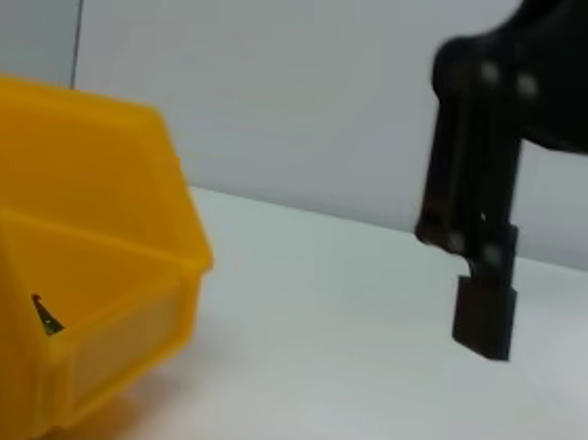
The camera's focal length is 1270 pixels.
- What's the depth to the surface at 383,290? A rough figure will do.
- approx. 751 mm
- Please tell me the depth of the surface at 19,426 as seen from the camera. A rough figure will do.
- approx. 442 mm
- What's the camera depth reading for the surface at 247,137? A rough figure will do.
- approx. 898 mm
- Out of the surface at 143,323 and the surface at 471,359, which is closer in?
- the surface at 143,323
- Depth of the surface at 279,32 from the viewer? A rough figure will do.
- approx. 874 mm
